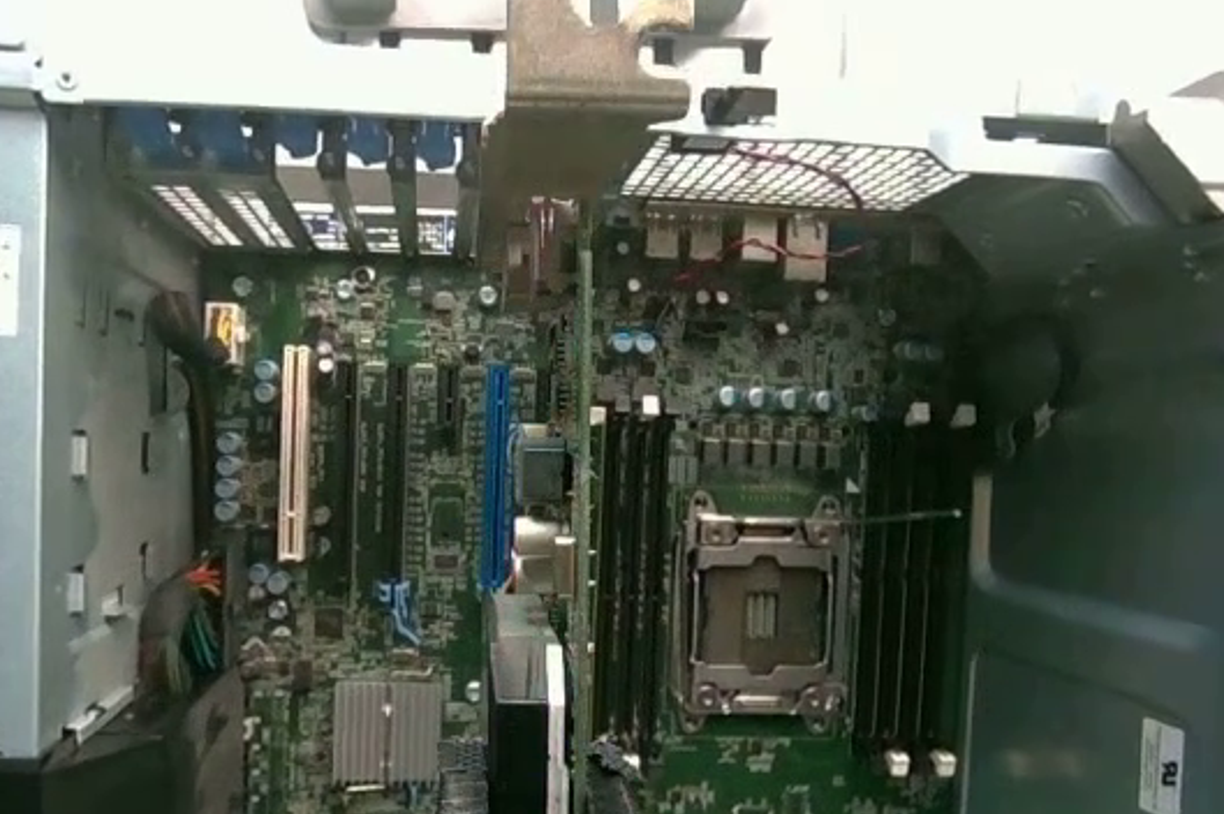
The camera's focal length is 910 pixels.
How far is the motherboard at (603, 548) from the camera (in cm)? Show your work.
True span ~ 31.5 cm
Edge pixels: (219, 539), (961, 557)
Apparent span = sqrt((961 - 219)**2 + (557 - 539)**2) = 742 px
Distance from the camera = focal length * true span / apparent span = 910 * 31.5 / 742 = 38.6 cm
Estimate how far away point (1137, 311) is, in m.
0.297
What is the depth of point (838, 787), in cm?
39.5
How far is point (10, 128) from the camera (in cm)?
22.3
